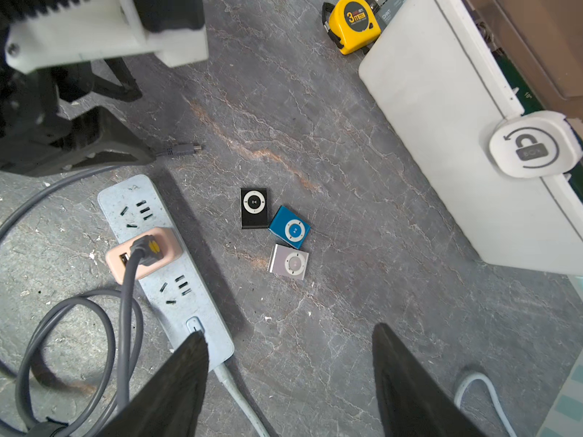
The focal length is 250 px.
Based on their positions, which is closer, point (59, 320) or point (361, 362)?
point (59, 320)

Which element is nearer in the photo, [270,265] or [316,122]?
[270,265]

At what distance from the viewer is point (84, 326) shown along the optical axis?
215 millimetres

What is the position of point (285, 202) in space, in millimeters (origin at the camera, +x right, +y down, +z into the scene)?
(-7, -17, 278)

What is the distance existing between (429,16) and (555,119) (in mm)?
123

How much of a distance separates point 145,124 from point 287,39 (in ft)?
0.627

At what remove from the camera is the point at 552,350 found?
1.261ft

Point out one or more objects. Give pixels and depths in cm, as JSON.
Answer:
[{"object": "yellow tape measure", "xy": [356, 24], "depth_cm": 29.4}, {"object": "power strip", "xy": [130, 200], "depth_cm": 20.9}, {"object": "pink charger", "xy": [163, 250], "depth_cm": 17.5}]

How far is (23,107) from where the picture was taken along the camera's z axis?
0.366 ft

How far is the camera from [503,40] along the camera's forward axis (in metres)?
0.186

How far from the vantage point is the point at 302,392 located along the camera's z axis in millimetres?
268

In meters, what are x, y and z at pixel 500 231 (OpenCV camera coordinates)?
(0.241, 0.013, 0.289)

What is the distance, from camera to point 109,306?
222 mm

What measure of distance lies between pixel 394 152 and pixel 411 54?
11.0 cm

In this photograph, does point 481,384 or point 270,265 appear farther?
point 481,384

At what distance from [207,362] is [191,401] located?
15 millimetres

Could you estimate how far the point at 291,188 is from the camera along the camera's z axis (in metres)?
0.281

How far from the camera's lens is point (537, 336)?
377 millimetres
